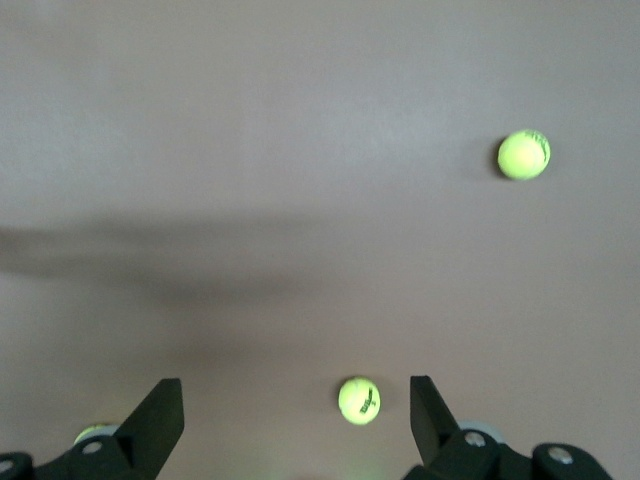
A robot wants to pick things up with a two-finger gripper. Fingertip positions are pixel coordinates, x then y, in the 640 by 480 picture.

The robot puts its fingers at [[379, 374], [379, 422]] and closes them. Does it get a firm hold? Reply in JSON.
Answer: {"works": false, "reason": "slips"}

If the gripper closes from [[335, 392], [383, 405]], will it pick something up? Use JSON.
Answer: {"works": true}

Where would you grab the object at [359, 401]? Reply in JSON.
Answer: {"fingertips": [[333, 401], [385, 396]]}

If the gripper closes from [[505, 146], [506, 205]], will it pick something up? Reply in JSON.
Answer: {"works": false, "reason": "finger_hits_object"}

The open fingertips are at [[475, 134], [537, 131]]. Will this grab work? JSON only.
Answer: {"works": false, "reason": "slips"}

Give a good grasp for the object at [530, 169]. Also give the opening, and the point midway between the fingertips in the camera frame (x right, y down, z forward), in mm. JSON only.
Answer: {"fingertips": [[519, 185], [522, 125]], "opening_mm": 84, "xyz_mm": [286, -124, 553]}

